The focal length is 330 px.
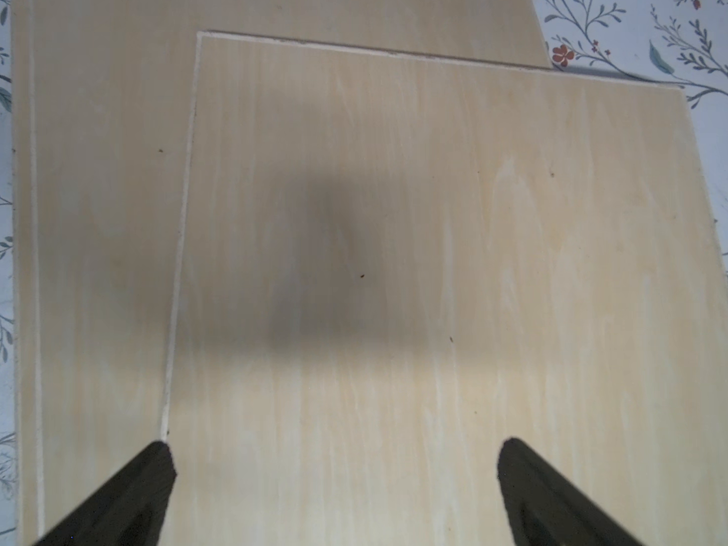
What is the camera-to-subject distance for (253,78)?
17.5 cm

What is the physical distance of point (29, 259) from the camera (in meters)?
0.14

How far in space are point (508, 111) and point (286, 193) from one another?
0.14 m

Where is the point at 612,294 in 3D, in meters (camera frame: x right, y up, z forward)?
(0.133, -0.011, 0.196)

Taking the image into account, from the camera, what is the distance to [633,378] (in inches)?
7.53

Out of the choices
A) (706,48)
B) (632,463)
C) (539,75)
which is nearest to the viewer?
(632,463)

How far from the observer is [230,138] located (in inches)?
6.60

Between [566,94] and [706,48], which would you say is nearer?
[566,94]

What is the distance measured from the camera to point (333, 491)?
153mm

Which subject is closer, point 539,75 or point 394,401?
point 394,401

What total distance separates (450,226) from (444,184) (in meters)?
0.02

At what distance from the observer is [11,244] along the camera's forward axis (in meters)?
0.18

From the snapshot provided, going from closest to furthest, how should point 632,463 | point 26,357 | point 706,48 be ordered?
point 26,357
point 632,463
point 706,48

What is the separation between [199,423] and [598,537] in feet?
0.46

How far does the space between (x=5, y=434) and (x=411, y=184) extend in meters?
0.26

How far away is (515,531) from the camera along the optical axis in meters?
0.09

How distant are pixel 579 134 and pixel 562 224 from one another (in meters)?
0.06

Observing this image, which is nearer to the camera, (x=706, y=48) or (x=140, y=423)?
(x=140, y=423)

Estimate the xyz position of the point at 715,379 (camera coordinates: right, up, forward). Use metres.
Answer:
(0.186, -0.053, 0.199)

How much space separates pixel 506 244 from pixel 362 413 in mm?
112

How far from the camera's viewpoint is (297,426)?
15.4 centimetres

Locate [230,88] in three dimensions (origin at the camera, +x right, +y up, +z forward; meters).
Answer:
(-0.072, 0.093, 0.172)

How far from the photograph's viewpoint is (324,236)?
0.17 meters
